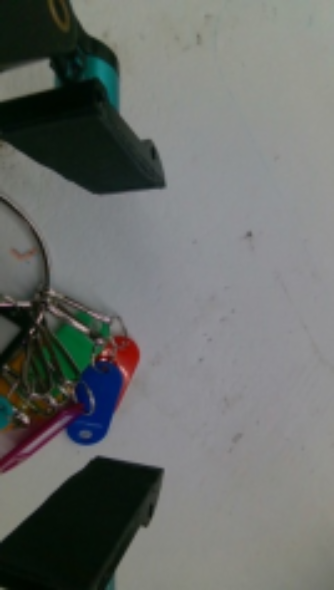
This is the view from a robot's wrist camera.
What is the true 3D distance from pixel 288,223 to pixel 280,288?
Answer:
5 cm.
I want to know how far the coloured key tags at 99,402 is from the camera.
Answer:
15 cm.
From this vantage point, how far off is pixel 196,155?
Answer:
17 cm.
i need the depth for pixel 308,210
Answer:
23 cm.
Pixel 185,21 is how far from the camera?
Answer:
16 cm.
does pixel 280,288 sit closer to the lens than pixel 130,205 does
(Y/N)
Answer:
N.
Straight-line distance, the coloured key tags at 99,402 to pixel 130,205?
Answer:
10 cm.
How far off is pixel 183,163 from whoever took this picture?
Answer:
17 cm.
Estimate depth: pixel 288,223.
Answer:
22 cm.
